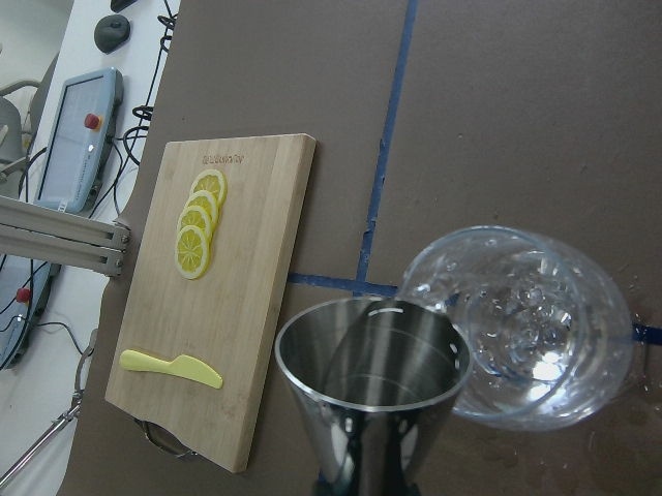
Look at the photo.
Query: How much distance separates the camera from the surface at (207,354)? Answer in inches. Digits only.
Result: 19.3
Query: Which is at less depth: the surface at (491,214) or the surface at (643,401)?
Result: surface at (643,401)
Query: Which of the two, the surface at (2,367) or the surface at (588,202), is further from the camera?
Result: surface at (2,367)
Query: Say the depth of the surface at (338,257). Answer in inches. Digits only.
Result: 17.2
